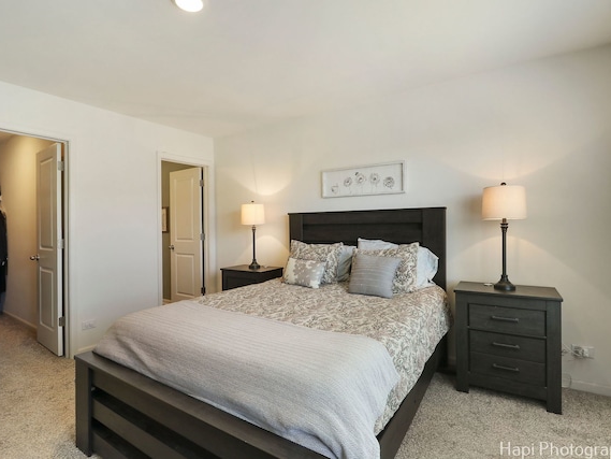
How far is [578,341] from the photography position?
2490 millimetres

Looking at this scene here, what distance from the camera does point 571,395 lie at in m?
2.40

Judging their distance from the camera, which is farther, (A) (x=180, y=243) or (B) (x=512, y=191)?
(A) (x=180, y=243)

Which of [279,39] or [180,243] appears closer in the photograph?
[279,39]

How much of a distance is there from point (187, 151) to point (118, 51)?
197 cm

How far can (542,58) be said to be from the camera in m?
2.58

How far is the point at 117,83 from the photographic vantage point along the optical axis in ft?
9.10

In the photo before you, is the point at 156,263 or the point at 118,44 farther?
the point at 156,263

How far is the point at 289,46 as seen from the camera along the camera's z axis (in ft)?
7.50

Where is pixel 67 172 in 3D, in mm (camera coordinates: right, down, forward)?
(-2323, -554, 3118)

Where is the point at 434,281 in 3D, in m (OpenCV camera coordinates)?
(1.14, 0.46, 2.92)

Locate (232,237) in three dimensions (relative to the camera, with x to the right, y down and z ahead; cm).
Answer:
(-100, 10, 443)

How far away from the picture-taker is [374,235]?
10.6 feet

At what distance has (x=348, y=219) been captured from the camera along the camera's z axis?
11.1 ft

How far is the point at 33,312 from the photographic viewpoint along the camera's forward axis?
4077mm

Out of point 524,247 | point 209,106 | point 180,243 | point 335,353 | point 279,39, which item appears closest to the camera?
point 335,353

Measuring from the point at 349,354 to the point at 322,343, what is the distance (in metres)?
0.16

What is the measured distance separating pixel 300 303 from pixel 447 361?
154cm

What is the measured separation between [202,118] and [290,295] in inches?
94.8

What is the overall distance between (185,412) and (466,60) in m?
2.98

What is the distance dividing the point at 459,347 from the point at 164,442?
203 centimetres

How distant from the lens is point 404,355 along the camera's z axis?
164 centimetres

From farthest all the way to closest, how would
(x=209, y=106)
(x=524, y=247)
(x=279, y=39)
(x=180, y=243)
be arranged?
(x=180, y=243) → (x=209, y=106) → (x=524, y=247) → (x=279, y=39)
